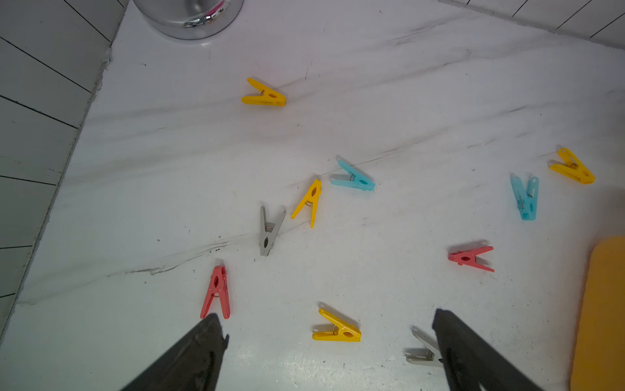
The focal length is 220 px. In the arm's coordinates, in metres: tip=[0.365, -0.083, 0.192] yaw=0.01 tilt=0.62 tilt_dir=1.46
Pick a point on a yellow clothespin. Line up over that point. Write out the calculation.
Yellow clothespin: pixel (270, 96)
Spot straight below the gripper: (308, 261)
Error right in the picture: about -0.052 m
Error up in the picture: about 0.198 m
Picture right, in the arm's axes = (cos(yaw), sin(yaw)) = (cos(0.01), sin(0.01)) = (1.000, 0.010)
Picture up, in the arm's axes = (-sin(yaw), cos(yaw)) = (-0.010, 1.000)
Move = error right * picture right + error up * picture up = -0.052 * (1.000, 0.010) + 0.198 * (-0.010, 1.000) = (-0.054, 0.197) m
Target = tip + move = (0.365, -0.083) + (-0.054, 0.197) = (0.311, 0.114) m
Distance to move = sqrt((-0.054)^2 + 0.197^2) = 0.204 m
Lined up to begin with (within 0.02 m)? 0.204 >= 0.02, so no
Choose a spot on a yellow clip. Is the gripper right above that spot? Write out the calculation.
Yellow clip: pixel (346, 333)
Spot straight below the gripper: (308, 261)
Error right in the picture: about 0.043 m
Error up in the picture: about -0.077 m
Picture right, in the arm's axes = (cos(yaw), sin(yaw)) = (cos(0.01), sin(0.01)) = (1.000, 0.010)
Picture up, in the arm's axes = (-sin(yaw), cos(yaw)) = (-0.010, 1.000)
Move = error right * picture right + error up * picture up = 0.043 * (1.000, 0.010) + (-0.077) * (-0.010, 1.000) = (0.044, -0.077) m
Target = tip + move = (0.365, -0.083) + (0.044, -0.077) = (0.409, -0.160) m
Distance to move = sqrt(0.044^2 + (-0.077)^2) = 0.089 m
Lined up (within 0.02 m)? 0.089 >= 0.02, so no
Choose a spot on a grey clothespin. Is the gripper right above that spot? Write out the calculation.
Grey clothespin: pixel (270, 228)
Spot straight below the gripper: (308, 261)
Error right in the picture: about -0.048 m
Error up in the picture: about 0.037 m
Picture right, in the arm's axes = (cos(yaw), sin(yaw)) = (cos(0.01), sin(0.01)) = (1.000, 0.010)
Picture up, in the arm's axes = (-sin(yaw), cos(yaw)) = (-0.010, 1.000)
Move = error right * picture right + error up * picture up = -0.048 * (1.000, 0.010) + 0.037 * (-0.010, 1.000) = (-0.048, 0.037) m
Target = tip + move = (0.365, -0.083) + (-0.048, 0.037) = (0.317, -0.046) m
Distance to move = sqrt((-0.048)^2 + 0.037^2) = 0.061 m
Lined up (within 0.02 m)? 0.061 >= 0.02, so no
